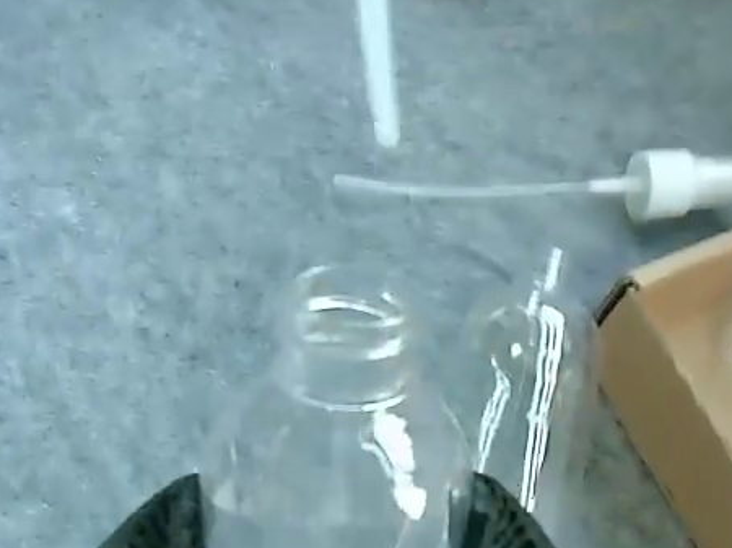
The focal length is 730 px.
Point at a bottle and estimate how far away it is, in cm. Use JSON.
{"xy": [527, 339], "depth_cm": 23.6}
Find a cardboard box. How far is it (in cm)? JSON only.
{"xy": [669, 371], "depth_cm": 19.2}
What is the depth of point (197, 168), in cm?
25.4
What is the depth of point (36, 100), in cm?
26.1
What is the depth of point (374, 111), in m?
0.272
